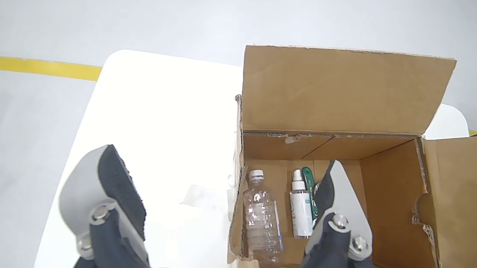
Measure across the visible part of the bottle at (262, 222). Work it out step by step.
True size ≈ 17.5 cm
Opposite edges: (257, 169), (266, 263)
Size in the image = √((266 - 257)² + (263 - 169)²) = 94 px
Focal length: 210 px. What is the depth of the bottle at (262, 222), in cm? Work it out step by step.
Depth = focal length · true size / size in the image = 210 · 17.5 / 94 = 39.1 cm
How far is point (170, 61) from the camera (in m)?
0.533
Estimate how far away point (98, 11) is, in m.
1.316
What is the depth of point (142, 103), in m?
0.500
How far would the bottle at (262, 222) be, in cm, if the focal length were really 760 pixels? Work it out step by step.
Depth = focal length · true size / size in the image = 760 · 17.5 / 94 = 141.5 cm
